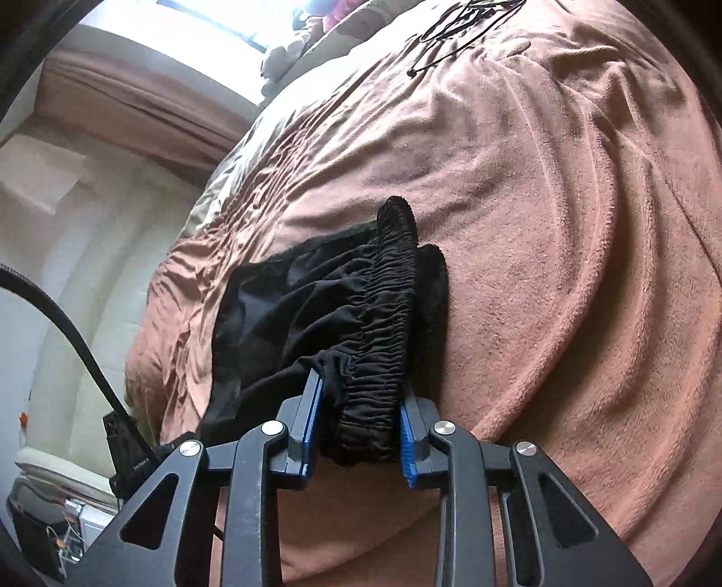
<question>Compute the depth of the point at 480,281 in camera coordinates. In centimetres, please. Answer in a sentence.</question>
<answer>Measured from the camera, the point at 480,281 is 14.1 centimetres away.</answer>
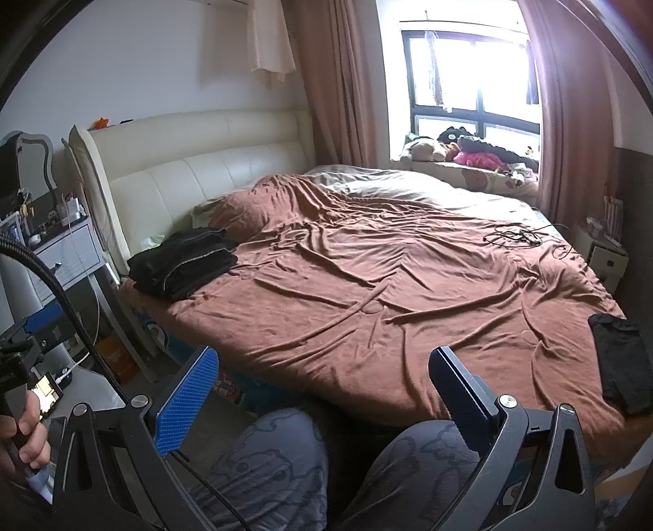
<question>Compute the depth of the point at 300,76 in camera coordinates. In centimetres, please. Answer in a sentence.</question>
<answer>Measured from the camera, the point at 300,76 is 161.8 centimetres away.</answer>
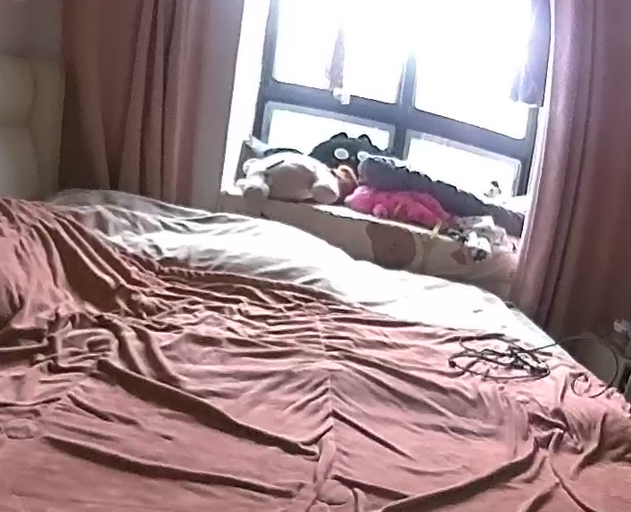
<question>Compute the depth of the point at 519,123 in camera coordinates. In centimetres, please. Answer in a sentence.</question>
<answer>Measured from the camera, the point at 519,123 is 281.3 centimetres away.</answer>
